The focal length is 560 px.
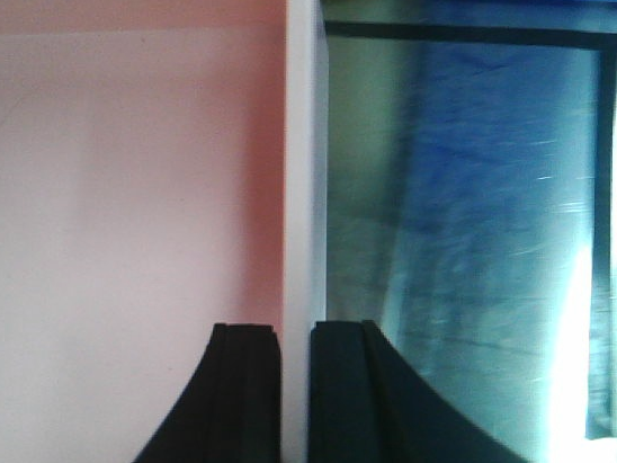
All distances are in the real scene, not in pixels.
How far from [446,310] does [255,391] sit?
256 mm

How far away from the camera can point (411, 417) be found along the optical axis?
8.0 centimetres

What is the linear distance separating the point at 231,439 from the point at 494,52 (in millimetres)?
392

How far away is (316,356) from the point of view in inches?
3.86

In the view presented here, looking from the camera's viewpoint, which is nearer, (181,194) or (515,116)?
(181,194)

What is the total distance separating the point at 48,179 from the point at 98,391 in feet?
0.239

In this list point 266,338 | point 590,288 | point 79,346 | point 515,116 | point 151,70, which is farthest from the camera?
point 515,116

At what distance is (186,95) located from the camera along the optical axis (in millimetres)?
200

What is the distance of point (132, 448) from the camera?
189 millimetres

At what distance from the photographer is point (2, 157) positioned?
0.195m

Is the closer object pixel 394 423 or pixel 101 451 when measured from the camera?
pixel 394 423

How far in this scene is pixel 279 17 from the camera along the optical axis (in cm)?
22.8

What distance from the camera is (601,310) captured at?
318 millimetres

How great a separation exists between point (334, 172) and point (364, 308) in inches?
3.85

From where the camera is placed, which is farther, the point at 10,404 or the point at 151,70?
the point at 151,70

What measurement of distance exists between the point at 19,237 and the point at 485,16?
1.190 feet

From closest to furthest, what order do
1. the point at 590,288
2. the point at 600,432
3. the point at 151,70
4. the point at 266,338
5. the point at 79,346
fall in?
the point at 266,338 < the point at 79,346 < the point at 151,70 < the point at 600,432 < the point at 590,288

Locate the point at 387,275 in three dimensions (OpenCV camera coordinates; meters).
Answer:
(0.048, 0.027, 0.343)

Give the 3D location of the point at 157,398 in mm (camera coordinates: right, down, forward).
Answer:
(-52, 57, 193)

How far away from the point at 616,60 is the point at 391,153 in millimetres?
168

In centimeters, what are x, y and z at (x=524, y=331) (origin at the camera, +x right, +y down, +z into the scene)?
(12.0, 5.6, 31.8)

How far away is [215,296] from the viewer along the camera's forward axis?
0.637ft

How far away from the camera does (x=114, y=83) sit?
0.205m
